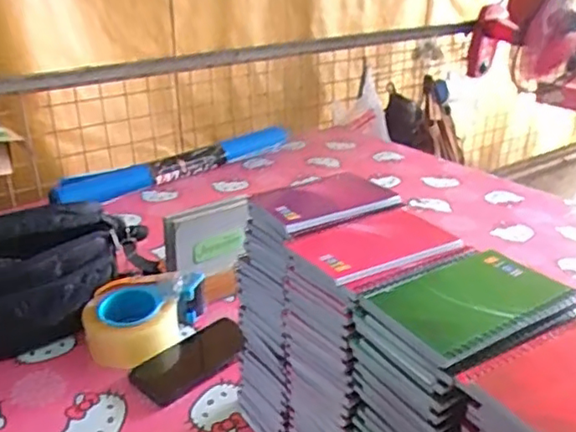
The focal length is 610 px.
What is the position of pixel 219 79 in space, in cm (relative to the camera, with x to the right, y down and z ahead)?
(-16.5, -33.2, 146.4)

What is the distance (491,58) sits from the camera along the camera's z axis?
6.479 ft

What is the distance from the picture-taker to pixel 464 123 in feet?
6.847

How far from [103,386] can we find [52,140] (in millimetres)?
793

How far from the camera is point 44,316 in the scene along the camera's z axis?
767 mm

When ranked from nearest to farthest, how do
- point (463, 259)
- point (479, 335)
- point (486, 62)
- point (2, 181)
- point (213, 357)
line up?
1. point (479, 335)
2. point (463, 259)
3. point (213, 357)
4. point (2, 181)
5. point (486, 62)

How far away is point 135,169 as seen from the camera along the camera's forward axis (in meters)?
1.250

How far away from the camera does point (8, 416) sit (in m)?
0.693

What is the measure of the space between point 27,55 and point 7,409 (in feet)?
2.656

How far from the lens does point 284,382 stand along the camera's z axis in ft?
1.958

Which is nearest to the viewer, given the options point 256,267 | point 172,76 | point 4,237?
point 256,267

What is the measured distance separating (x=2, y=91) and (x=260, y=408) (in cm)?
86.3

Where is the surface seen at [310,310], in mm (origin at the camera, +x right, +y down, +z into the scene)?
(19, 80, 514)

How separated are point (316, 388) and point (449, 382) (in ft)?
0.607

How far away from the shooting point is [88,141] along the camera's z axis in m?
1.389

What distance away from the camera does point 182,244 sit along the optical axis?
0.905m

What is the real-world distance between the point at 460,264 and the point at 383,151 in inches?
41.16

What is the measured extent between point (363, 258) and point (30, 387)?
0.466m

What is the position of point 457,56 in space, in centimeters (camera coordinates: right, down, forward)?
(54.8, -51.6, 197.3)

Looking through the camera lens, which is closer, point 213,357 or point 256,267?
point 256,267

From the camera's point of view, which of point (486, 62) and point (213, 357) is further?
point (486, 62)

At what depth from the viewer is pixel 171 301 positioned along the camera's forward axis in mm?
802
